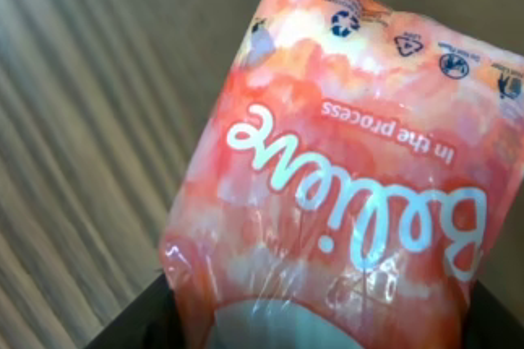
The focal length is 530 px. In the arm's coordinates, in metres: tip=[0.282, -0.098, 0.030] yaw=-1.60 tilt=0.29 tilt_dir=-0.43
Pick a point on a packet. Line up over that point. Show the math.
Packet: pixel (383, 124)
Spot straight below the gripper: (317, 286)
Gap right in the image ~ 0.007 m
Gap up in the image ~ 0.034 m
Image right, in the arm's axes = (cos(yaw), sin(yaw)) = (cos(-1.60), sin(-1.60)) = (-0.029, -1.000)
Image up, in the arm's axes = (-sin(yaw), cos(yaw)) = (1.000, -0.029)
Move = gap right * image right + gap up * image up = 0.007 * (-0.029, -1.000) + 0.034 * (1.000, -0.029) = (0.034, -0.008) m
New position = tip + move = (0.282, -0.098) + (0.034, -0.008) = (0.316, -0.106) m
Length of the move = sqrt(0.034**2 + (-0.008)**2) = 0.035 m
Lined up to begin with (within 0.02 m)? 0.035 >= 0.02, so no
